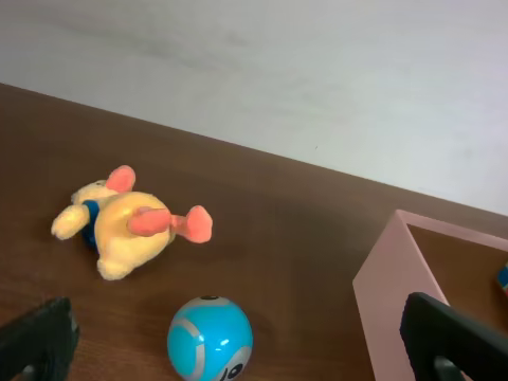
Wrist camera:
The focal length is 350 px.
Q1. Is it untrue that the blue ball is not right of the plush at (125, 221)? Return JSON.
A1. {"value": "yes"}

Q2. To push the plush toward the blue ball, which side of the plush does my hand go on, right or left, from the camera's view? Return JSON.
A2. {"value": "left"}

